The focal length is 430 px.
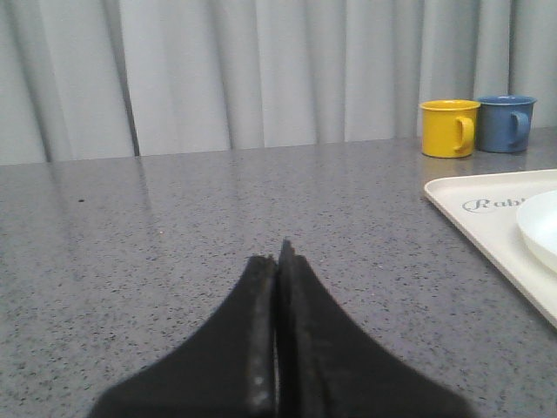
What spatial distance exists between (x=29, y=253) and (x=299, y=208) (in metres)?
0.259

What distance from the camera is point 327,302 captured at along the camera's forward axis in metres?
0.091

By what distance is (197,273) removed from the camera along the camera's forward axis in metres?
0.333

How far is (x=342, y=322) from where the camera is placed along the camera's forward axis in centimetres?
8.3

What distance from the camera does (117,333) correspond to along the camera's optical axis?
0.272 metres

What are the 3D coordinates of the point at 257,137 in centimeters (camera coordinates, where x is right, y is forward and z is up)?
(-3.7, 71.9, 8.9)

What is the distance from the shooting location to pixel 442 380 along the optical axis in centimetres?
21.5

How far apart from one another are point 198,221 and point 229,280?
12.9cm

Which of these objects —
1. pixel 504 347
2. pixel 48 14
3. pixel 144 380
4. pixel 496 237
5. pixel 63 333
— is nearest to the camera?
pixel 144 380

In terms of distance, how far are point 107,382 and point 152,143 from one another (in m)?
0.521

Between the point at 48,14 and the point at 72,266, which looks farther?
the point at 48,14

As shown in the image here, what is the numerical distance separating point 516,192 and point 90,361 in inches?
16.00

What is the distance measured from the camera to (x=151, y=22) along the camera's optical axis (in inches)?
24.99

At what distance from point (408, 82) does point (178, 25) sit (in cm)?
37.0

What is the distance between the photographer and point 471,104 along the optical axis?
23.05 inches

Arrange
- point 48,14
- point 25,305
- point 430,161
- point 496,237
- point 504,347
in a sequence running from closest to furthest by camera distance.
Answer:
point 504,347 → point 25,305 → point 496,237 → point 430,161 → point 48,14

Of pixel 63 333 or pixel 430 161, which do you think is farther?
pixel 430 161

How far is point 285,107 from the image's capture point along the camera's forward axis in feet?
2.270

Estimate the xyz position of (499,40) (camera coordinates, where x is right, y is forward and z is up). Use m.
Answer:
(0.339, 0.663, 0.230)

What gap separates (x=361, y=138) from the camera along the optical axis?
0.716 metres

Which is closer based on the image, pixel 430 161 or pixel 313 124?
pixel 430 161

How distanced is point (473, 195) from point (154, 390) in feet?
1.437

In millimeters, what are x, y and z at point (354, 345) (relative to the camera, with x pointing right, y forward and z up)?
(13, 75, -27)
